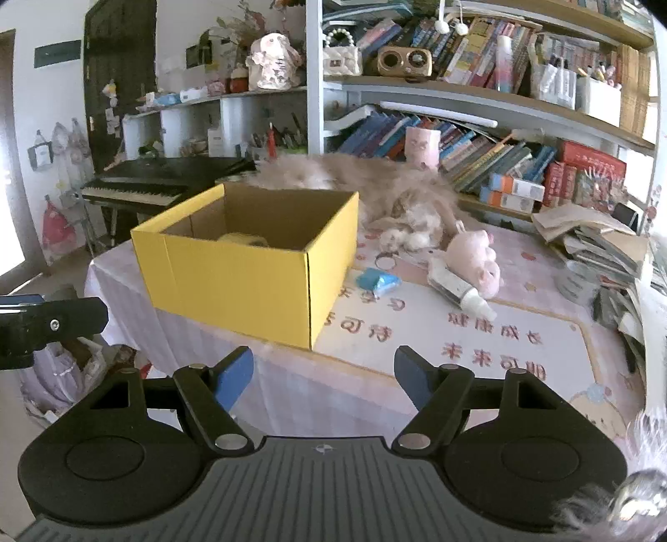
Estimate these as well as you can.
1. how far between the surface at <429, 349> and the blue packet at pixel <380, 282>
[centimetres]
Close to 12.2 centimetres.
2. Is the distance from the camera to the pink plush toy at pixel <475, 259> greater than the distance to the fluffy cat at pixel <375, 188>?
nope
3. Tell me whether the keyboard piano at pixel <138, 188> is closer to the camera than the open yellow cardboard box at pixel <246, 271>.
nope
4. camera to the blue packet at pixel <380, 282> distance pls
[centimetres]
The camera is 42.3 centimetres from the blue packet at pixel <380, 282>.
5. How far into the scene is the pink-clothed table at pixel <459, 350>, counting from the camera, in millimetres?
It's about 332 millimetres away.
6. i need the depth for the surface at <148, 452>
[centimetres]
The camera is 4.7 centimetres from the surface at <148, 452>.
